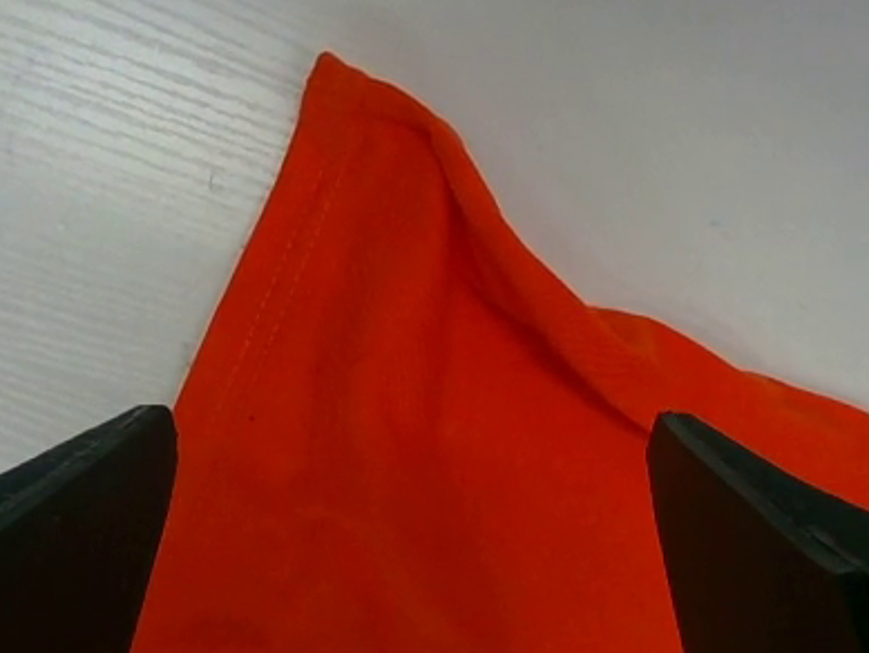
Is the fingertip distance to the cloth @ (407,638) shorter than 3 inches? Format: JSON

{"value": false}

